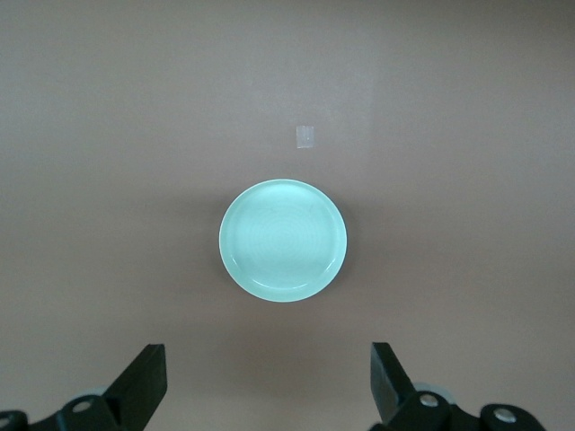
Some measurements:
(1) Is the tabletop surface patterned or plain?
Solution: Plain, with no bold pattern
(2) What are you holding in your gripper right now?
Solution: Nothing
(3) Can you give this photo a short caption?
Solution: A pale turquoise plate sits on a plain greyish-beige surface in front of two black gripper fingers.
(4) Is the spot at [284, 327] less than 0.23 meters out from the lens? (yes/no)
Solution: No.
(5) What distance is the pale green plate @ [283, 241] from the camera at? (Unit: m) A rough figure will do.
Solution: 0.52 meters.
